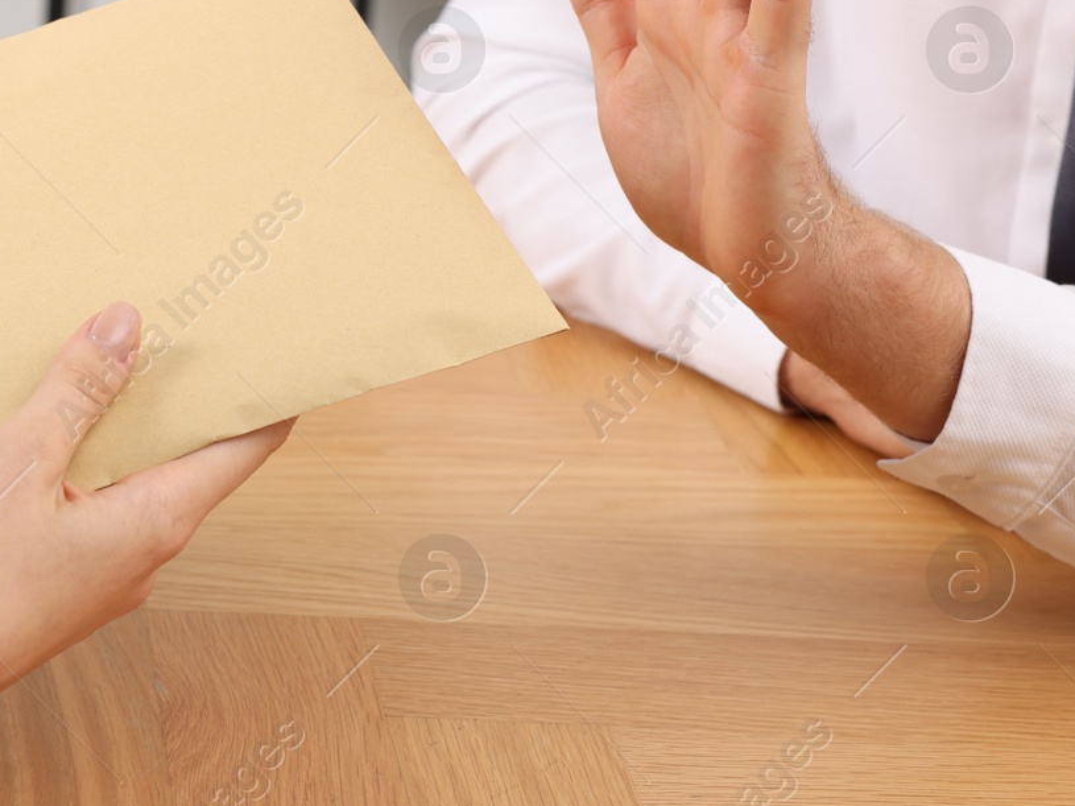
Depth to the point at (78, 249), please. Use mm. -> 806 mm
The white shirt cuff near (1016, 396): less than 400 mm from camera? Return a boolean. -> false
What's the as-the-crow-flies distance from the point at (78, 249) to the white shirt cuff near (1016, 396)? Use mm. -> 333 mm
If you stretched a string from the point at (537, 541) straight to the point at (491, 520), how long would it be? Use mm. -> 19 mm
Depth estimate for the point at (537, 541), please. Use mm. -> 896 mm
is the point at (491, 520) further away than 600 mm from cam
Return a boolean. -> true
